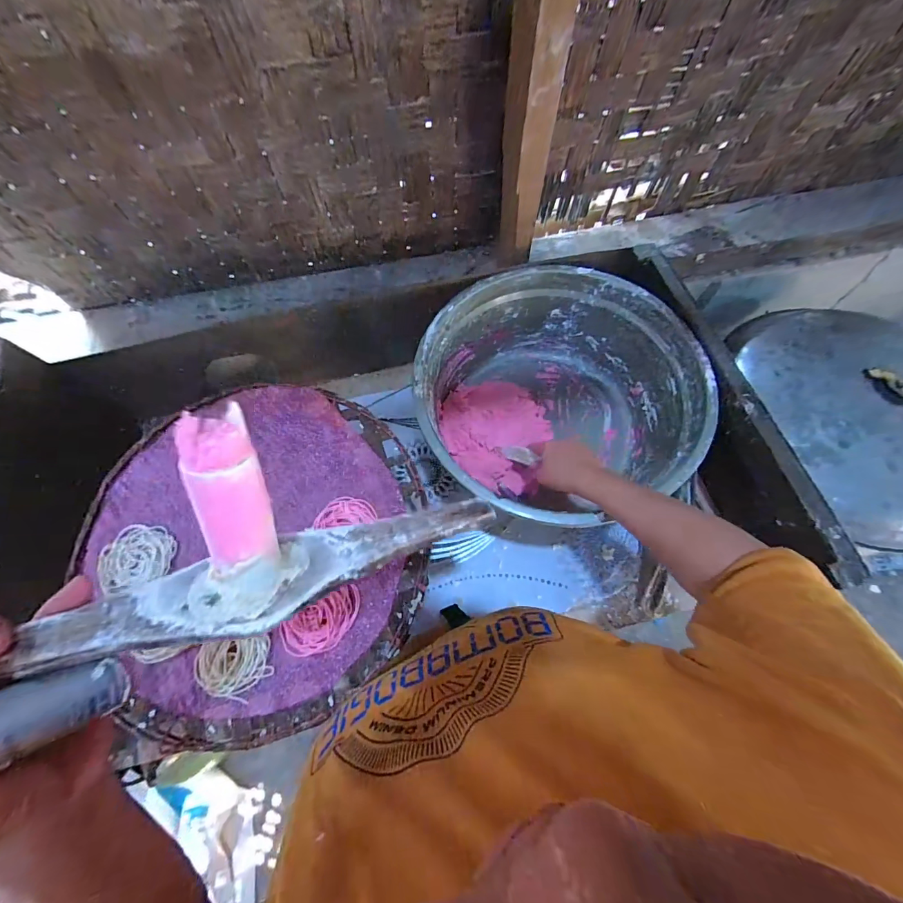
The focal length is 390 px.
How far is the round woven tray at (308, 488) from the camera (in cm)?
43.5
